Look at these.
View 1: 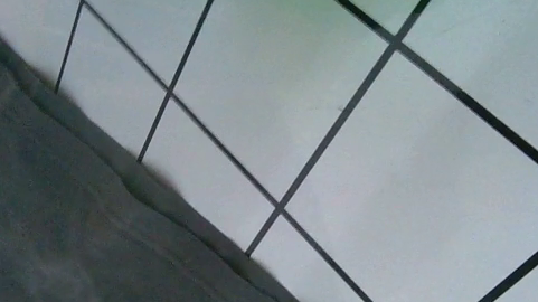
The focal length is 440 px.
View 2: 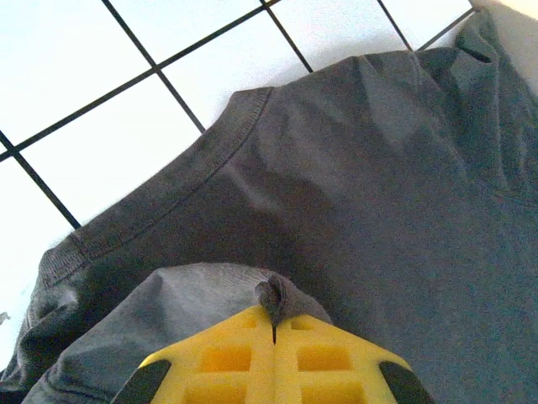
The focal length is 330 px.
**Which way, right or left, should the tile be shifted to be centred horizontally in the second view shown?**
right

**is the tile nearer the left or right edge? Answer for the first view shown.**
right

